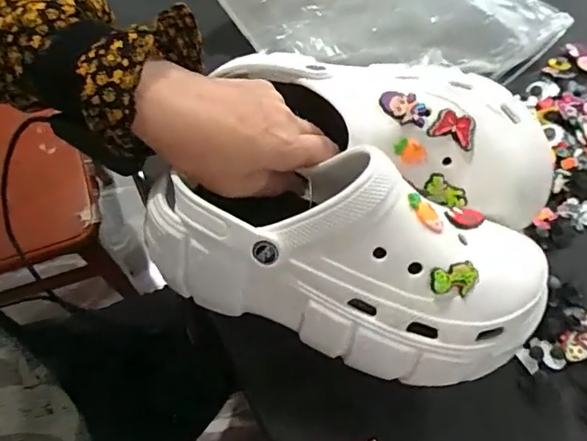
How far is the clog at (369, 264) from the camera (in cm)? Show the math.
Edges: (164, 178), (537, 328)
True size: about 25.1 cm
Size in pixels = sqrt((537 - 164)^2 + (328 - 178)^2) = 402 px
Focal length: about 520 px
Distance from the camera = focal length * true size / size in pixels = 520 * 25.1 / 402 = 32.5 cm
